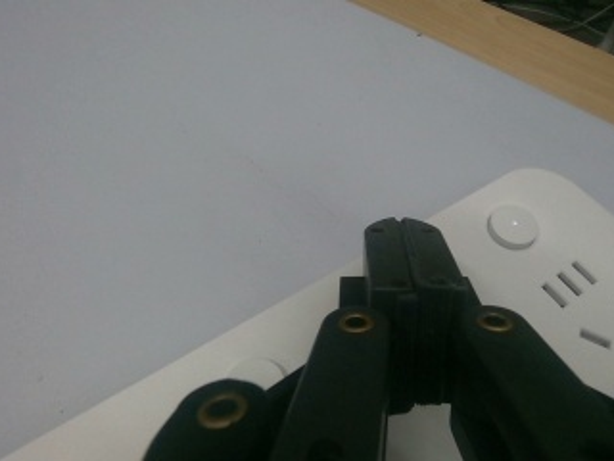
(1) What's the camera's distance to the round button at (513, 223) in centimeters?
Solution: 12.2
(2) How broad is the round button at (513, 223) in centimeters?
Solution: 1.5
